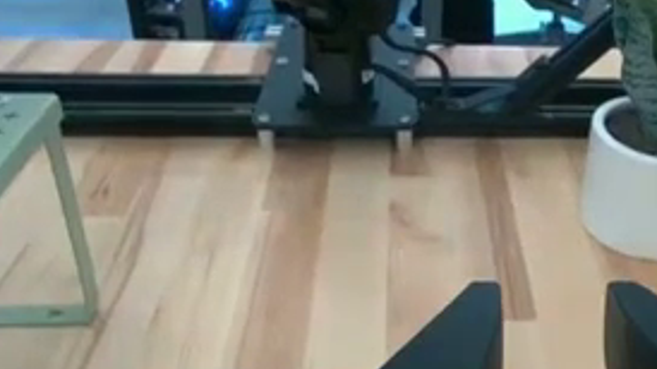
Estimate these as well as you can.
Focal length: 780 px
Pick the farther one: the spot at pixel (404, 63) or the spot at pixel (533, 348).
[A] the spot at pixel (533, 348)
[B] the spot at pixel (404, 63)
[B]
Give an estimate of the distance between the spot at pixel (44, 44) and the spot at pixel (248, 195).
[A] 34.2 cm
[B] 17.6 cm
[A]
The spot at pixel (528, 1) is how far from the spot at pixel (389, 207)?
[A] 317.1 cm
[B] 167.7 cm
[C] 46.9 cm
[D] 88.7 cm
[B]
